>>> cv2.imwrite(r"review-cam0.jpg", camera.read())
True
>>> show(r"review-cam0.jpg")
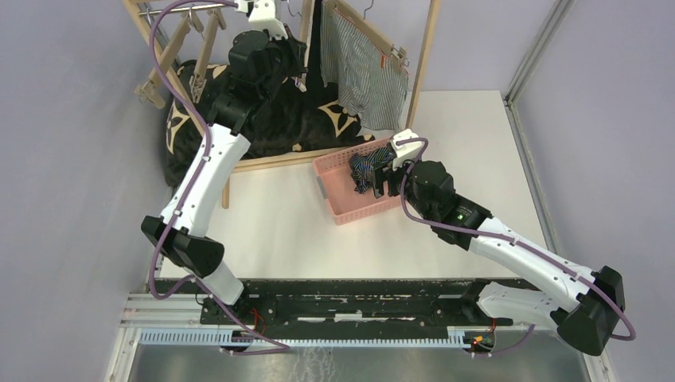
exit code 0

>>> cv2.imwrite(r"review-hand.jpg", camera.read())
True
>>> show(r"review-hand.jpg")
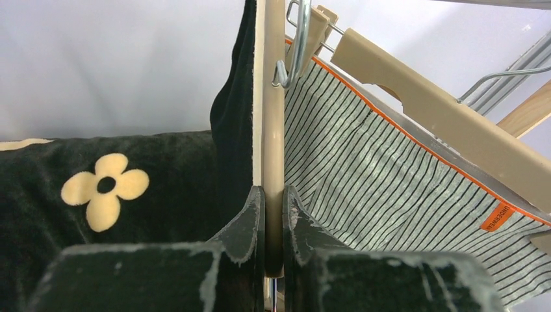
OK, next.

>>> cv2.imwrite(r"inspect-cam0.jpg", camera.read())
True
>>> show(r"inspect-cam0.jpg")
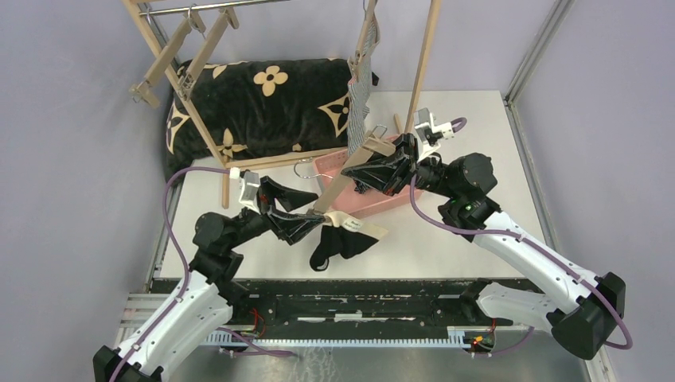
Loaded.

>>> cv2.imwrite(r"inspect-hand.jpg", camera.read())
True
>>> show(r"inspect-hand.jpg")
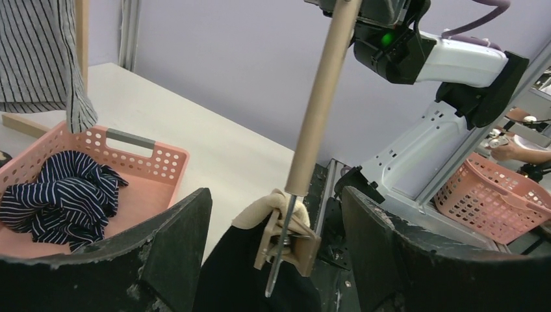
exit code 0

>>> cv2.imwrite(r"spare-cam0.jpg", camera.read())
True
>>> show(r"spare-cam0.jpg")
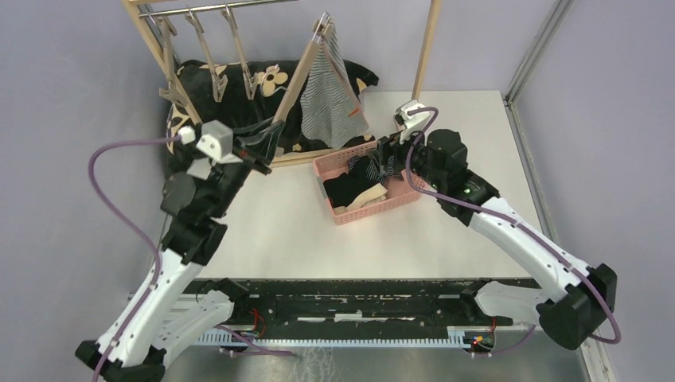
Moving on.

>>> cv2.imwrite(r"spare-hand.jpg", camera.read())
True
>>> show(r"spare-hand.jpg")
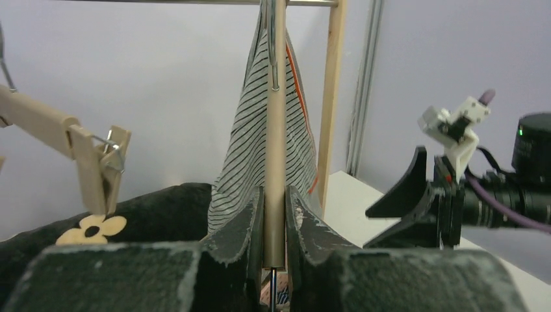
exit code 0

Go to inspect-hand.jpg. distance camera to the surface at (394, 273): 81 millimeters.
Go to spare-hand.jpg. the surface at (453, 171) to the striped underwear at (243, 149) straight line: 234 millimeters.
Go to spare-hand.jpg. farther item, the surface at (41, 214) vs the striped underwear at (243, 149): The surface at (41, 214).
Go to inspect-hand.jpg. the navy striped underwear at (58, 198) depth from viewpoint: 341 millimeters.
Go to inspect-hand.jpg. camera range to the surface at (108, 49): 835 millimeters.
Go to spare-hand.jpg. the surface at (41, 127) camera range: 199 millimeters.
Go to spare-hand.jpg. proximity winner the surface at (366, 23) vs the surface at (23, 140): The surface at (23, 140).
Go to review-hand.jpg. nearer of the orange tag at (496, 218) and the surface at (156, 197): The orange tag at (496, 218).
